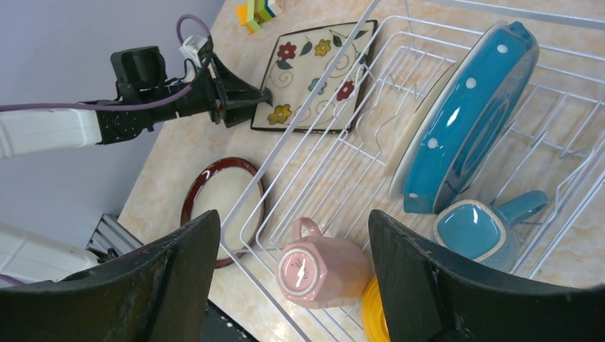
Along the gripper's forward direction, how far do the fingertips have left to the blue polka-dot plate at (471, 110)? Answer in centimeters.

roughly 9.6 cm

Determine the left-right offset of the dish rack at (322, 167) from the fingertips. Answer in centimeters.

right by 3.6 cm

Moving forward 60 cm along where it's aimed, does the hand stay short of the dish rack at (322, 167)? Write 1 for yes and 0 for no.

0

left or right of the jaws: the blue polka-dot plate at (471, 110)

right

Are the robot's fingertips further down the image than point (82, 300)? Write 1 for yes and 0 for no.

0

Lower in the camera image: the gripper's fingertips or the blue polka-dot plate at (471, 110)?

the gripper's fingertips

